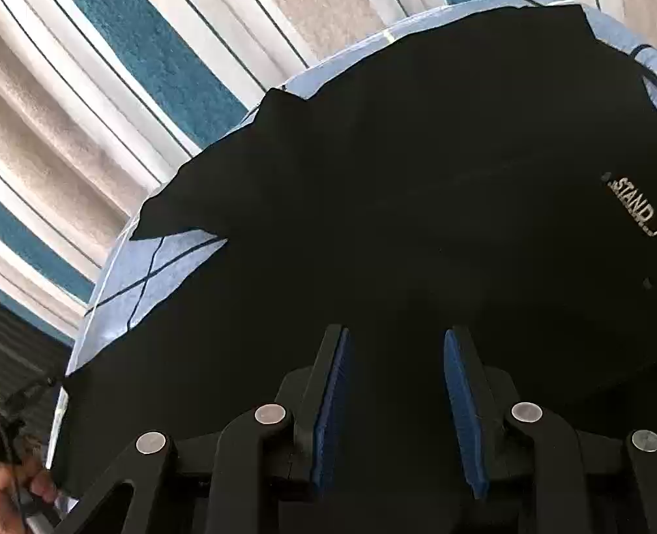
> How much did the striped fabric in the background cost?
The photo can't show its price.
> is the spot at (505, 55) behind the pale stitched logo seen at (634, 202) depth-wise
yes
> Checking: how far is the spot at (525, 398) from my camera right now?
Estimated at 119 millimetres.
> How far would I have to move to get from the spot at (505, 55) to the pale stitched logo seen at (634, 202) in a straight line?
That's roughly 169 millimetres.
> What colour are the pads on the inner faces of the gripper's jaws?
Dark blue
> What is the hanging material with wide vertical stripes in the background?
It looks like a striped curtain.
